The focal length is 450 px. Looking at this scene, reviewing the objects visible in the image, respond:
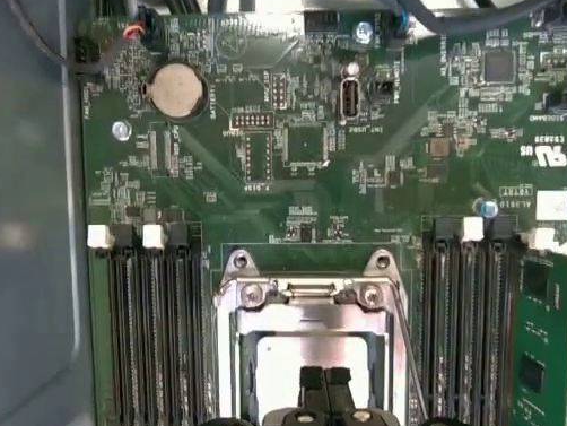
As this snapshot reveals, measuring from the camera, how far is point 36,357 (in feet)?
0.509

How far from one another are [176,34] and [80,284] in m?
0.105

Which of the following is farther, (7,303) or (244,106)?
(244,106)

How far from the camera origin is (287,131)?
17.4cm

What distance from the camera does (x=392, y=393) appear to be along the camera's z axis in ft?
0.585

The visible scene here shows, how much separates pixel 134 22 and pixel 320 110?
0.073 m

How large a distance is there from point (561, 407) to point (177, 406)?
142 millimetres

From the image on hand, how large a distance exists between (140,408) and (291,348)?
0.070 m

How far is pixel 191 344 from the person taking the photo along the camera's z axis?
7.13 inches

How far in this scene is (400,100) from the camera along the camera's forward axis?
0.559 feet

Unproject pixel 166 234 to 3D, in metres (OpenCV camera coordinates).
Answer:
(-0.043, 0.008, 0.167)

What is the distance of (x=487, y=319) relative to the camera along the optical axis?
172 mm

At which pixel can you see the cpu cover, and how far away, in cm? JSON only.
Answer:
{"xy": [305, 295], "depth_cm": 17.3}

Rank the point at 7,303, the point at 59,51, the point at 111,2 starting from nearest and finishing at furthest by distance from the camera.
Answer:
the point at 7,303
the point at 59,51
the point at 111,2

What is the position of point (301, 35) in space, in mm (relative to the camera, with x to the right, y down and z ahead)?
(7, -68, 171)

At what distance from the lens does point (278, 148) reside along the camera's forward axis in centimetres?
17.5

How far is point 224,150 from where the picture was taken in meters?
0.177

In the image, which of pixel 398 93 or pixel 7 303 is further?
pixel 398 93
